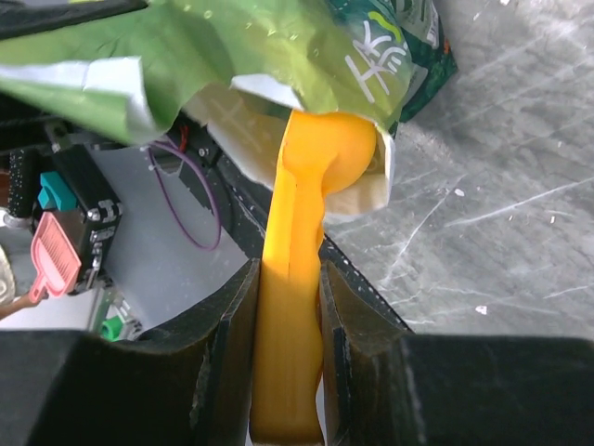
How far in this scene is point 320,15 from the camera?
0.179 m

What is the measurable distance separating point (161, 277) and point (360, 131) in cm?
56.2

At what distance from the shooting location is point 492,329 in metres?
0.320

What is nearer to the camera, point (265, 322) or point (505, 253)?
point (265, 322)

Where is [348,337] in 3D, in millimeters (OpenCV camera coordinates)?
(8, 22, 70)

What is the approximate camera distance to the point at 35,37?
144 millimetres

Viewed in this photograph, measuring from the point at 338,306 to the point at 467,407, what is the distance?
0.064m

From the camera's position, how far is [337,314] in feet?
0.288

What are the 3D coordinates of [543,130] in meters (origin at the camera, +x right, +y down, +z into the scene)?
(0.173, -0.066, 0.261)

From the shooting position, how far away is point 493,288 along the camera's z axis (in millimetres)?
311

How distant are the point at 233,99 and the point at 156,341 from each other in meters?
0.137

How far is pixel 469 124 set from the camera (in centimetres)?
29.0

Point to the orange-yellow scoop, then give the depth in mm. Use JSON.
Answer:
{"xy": [302, 280], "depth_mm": 128}

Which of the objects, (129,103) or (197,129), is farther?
(197,129)

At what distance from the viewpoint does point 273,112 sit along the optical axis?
0.628ft

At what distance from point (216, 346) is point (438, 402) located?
0.051m

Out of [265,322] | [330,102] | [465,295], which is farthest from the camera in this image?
[465,295]

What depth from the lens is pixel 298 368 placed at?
0.111 metres
